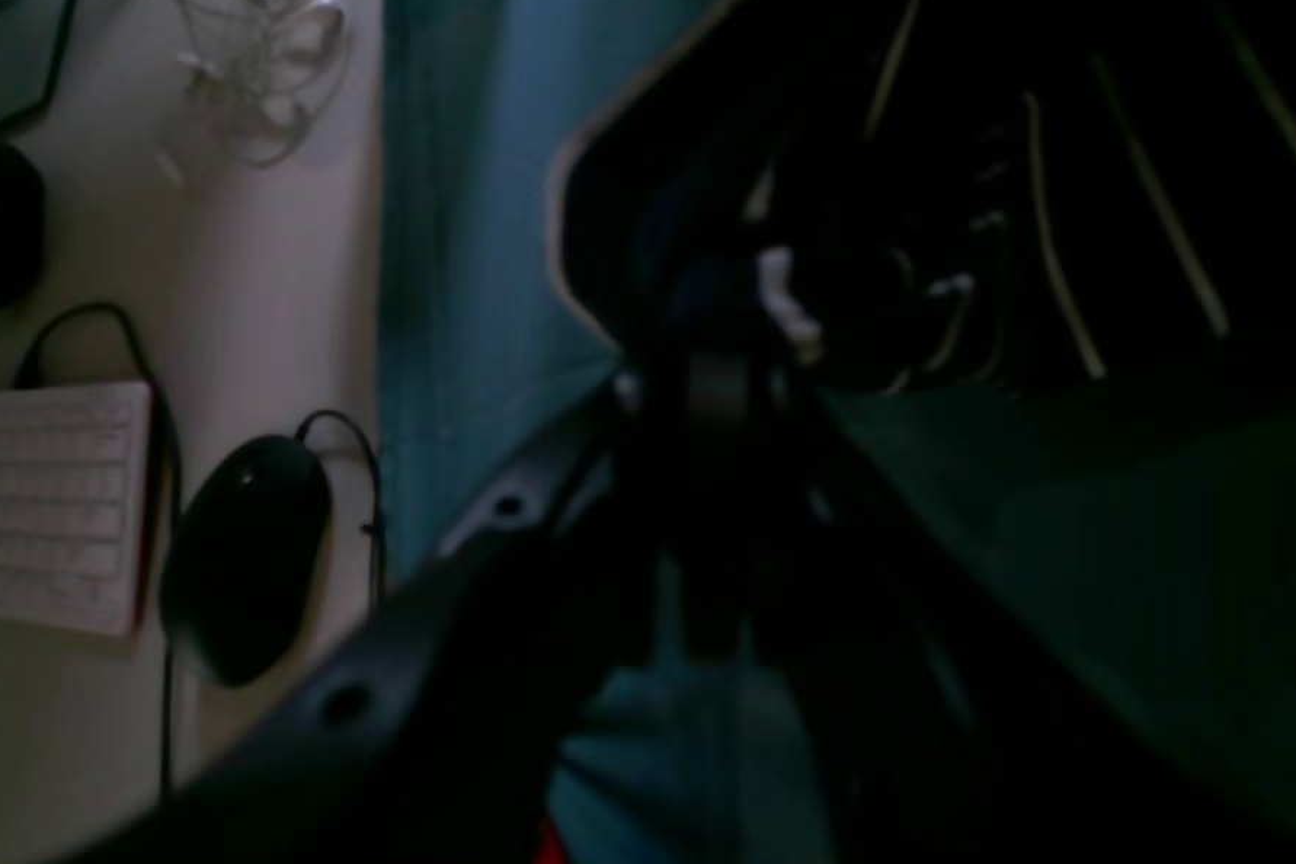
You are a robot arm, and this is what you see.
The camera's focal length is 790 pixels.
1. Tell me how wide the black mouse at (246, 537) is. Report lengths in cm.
6.1
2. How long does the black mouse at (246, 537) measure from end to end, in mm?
104
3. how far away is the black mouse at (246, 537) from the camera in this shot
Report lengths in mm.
325
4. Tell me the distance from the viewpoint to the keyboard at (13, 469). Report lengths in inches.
17.1
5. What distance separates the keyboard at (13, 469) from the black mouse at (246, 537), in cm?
22.5
